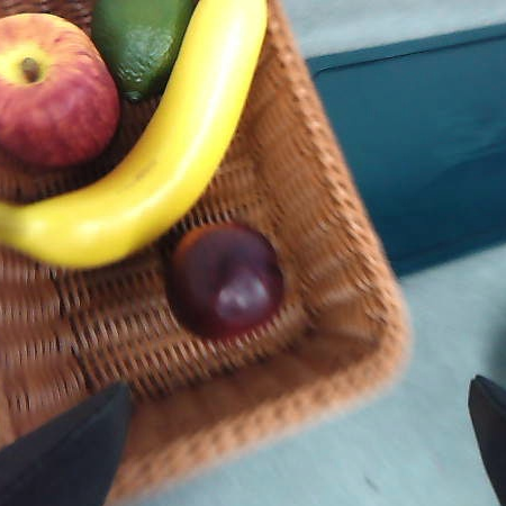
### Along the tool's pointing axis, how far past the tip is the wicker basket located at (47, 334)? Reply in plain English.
About 0.125 m.

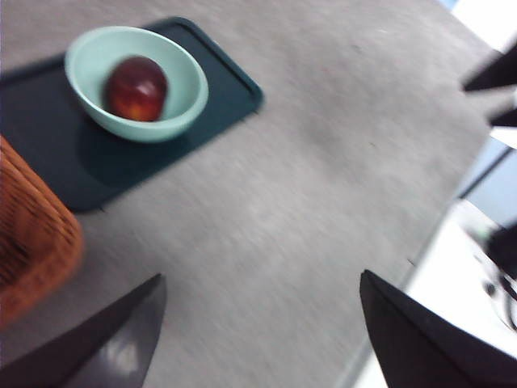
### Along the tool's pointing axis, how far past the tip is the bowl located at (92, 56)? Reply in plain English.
About 0.276 m.

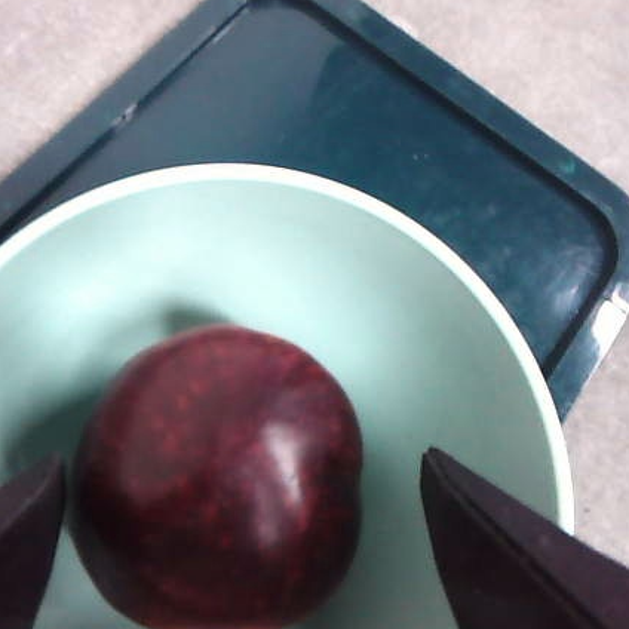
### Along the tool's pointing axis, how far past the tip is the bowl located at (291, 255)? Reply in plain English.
About 0.047 m.

